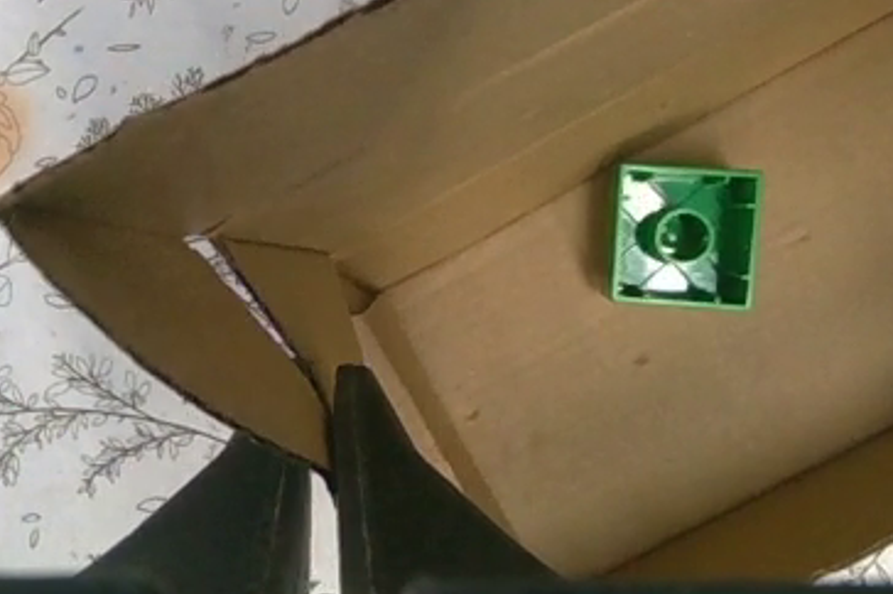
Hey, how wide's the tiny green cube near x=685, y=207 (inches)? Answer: 1.2 in wide.
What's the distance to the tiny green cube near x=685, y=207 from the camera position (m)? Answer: 0.244 m, roughly.
